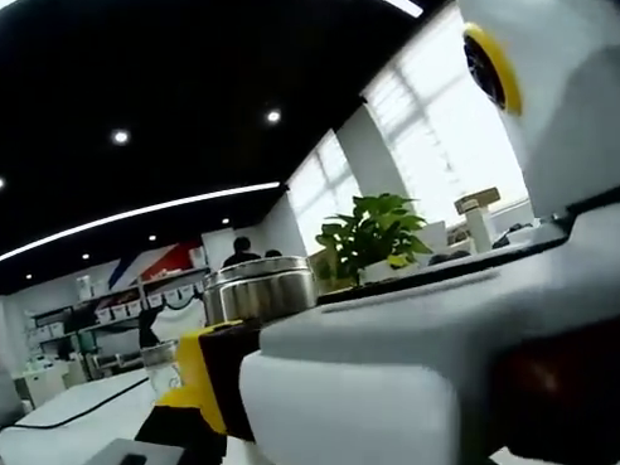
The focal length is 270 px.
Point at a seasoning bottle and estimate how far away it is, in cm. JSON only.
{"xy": [258, 289], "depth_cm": 8.4}
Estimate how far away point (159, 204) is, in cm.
346.0
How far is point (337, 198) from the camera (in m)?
3.459
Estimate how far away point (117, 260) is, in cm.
455.1
